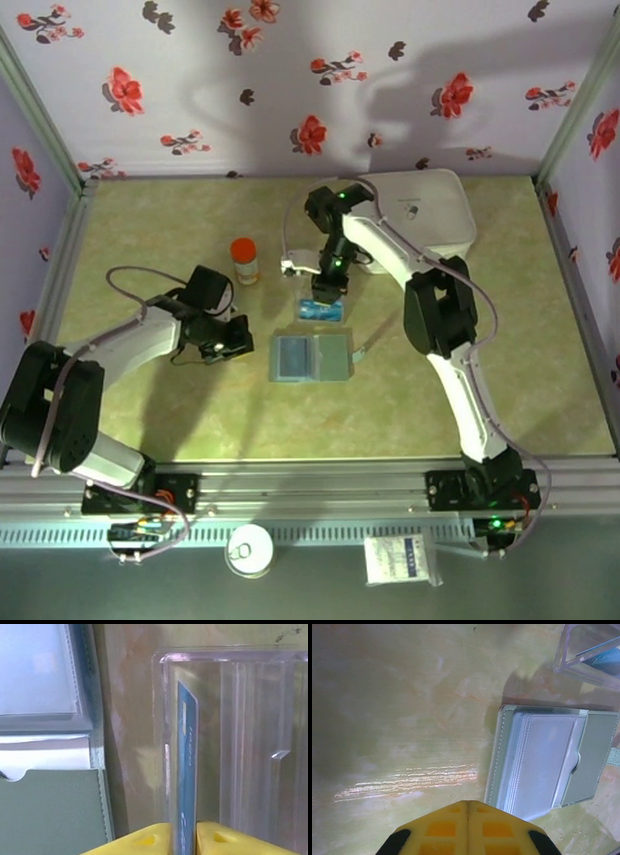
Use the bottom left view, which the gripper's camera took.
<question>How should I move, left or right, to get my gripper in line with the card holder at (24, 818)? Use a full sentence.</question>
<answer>To reach the card holder at (24, 818), the hand has to go left.</answer>
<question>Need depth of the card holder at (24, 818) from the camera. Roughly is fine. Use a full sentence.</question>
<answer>The estimated depth of the card holder at (24, 818) from the camera is 166 mm.</answer>
